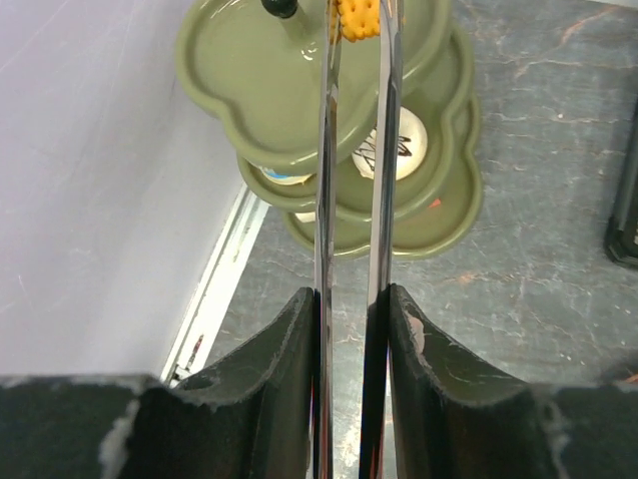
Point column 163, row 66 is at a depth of 460 millimeters.
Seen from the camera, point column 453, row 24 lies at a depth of 382 millimeters.
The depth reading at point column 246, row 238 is 587 millimeters.
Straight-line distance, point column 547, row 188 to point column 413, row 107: 207 millimeters.
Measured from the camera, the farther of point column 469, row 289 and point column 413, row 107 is point column 469, row 289.
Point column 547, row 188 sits 468 millimeters from the camera.
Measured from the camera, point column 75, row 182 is 424 millimeters away.
